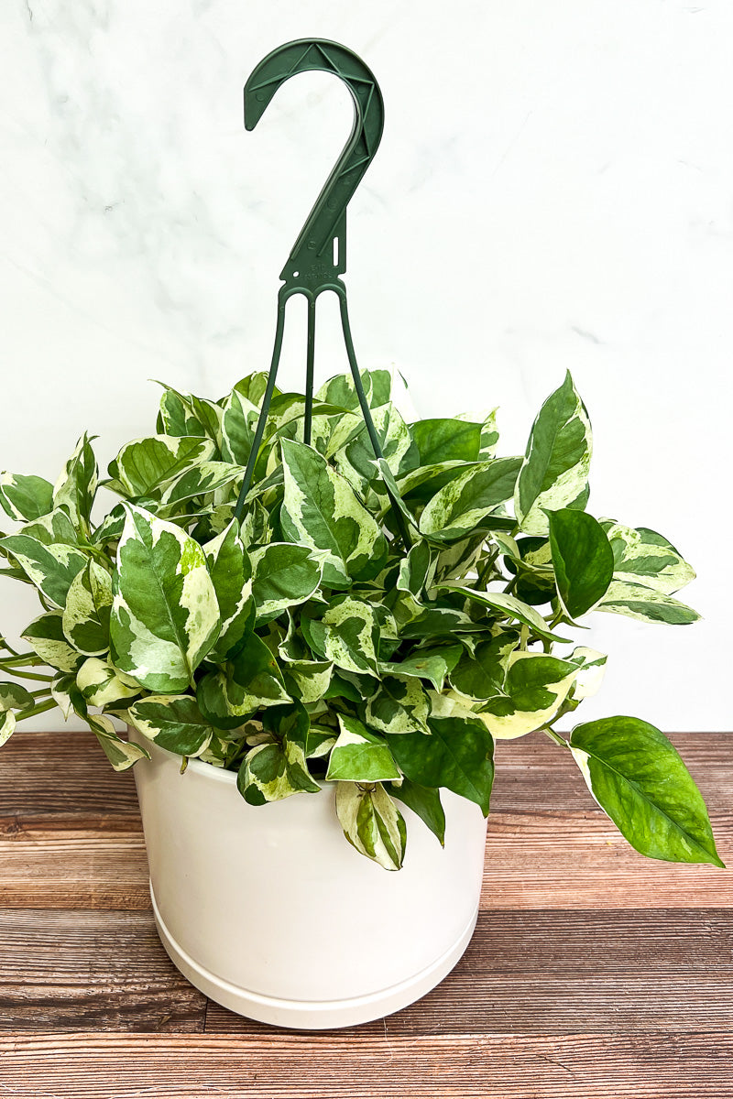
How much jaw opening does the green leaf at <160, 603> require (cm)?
4.1cm
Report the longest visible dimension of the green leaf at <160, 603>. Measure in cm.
7.0cm
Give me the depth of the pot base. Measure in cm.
60.7cm
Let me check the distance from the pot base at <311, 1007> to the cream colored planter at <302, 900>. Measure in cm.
7.3cm
